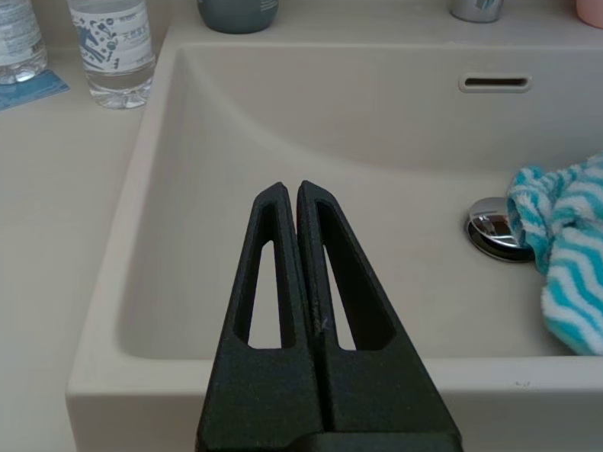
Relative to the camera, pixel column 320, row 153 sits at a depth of 48.4 cm.
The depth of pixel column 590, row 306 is 33.9 cm.
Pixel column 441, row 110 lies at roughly 47.8 cm from the camera.
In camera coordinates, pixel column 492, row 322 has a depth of 38.2 cm.
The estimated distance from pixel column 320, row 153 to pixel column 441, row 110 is 12.0 cm.
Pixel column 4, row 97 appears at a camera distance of 43.1 cm.
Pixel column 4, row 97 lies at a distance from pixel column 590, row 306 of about 50.7 cm.
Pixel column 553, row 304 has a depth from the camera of 34.6 cm.
